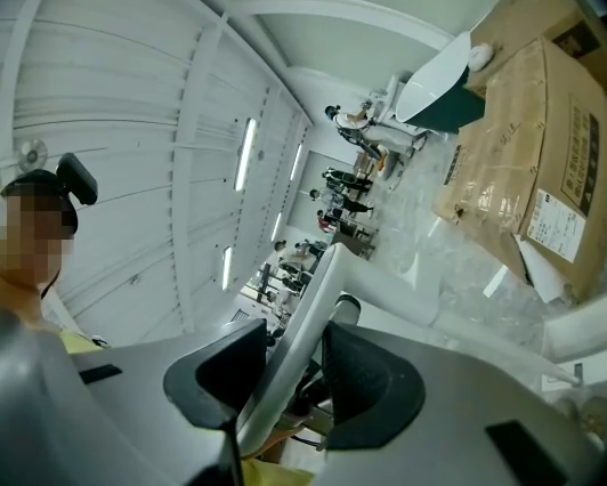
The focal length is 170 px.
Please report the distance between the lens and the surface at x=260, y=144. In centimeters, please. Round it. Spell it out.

three hundred thirteen centimetres

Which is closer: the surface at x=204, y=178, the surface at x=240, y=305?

the surface at x=204, y=178

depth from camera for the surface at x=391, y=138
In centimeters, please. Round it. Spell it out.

two hundred twenty-five centimetres

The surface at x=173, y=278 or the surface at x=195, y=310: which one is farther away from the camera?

the surface at x=195, y=310

